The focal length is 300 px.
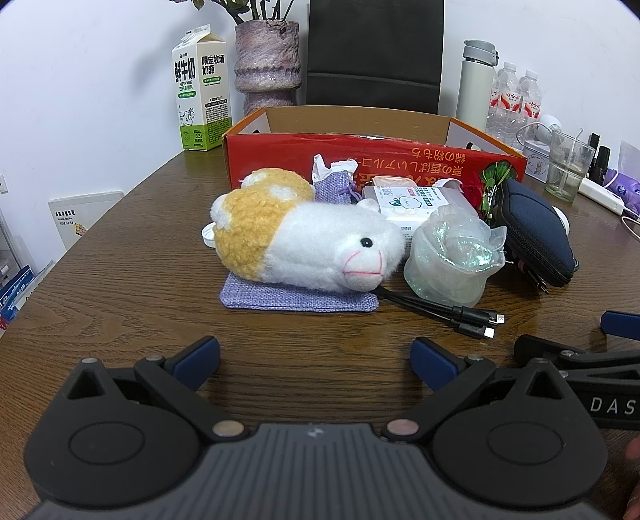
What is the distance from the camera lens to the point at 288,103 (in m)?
0.52

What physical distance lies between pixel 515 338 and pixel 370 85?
0.49 metres

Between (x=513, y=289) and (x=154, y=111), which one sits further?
(x=154, y=111)

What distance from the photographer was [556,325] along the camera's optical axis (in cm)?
16.3

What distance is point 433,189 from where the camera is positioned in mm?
224

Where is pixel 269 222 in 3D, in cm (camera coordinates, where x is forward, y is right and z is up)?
(16.1, -2.6, 2.5)

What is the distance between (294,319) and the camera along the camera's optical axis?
17.6 cm

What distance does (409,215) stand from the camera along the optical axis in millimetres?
195

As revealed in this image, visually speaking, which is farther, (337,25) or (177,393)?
(337,25)

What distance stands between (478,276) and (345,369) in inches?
3.43

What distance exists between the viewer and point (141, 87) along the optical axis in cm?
56.1

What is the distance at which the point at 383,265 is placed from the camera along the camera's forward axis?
0.505 feet

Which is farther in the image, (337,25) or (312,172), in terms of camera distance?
(337,25)

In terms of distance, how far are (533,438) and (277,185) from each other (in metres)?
0.18

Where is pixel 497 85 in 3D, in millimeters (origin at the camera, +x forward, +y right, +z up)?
(487, 408, 410)

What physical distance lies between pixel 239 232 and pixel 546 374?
6.20 inches

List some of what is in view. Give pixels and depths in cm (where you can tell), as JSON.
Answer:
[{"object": "red cardboard box", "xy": [400, 160], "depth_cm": 26.7}, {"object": "milk carton", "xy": [202, 92], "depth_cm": 40.6}, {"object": "vase", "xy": [267, 64], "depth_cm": 44.3}, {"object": "purple cloth pouch", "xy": [296, 298], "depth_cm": 18.0}, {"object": "navy zip case", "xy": [536, 236], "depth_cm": 15.7}, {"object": "clear crinkled plastic cup", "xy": [452, 260]}]

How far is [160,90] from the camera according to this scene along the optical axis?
0.57m
